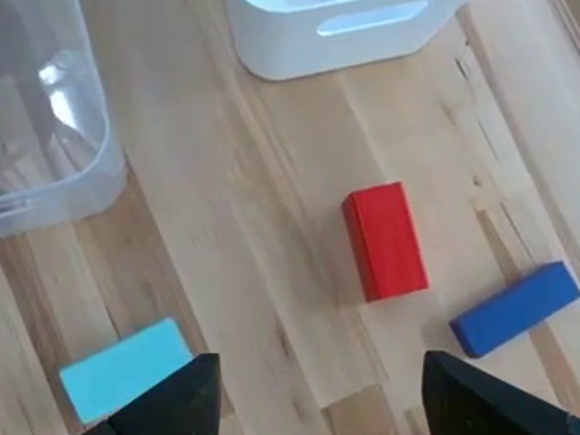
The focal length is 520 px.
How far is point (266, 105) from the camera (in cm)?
31.1
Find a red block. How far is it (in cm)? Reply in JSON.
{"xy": [377, 215], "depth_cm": 28.0}
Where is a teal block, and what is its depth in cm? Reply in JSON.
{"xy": [117, 373], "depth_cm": 26.0}
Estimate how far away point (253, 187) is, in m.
0.305
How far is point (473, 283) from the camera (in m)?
0.313
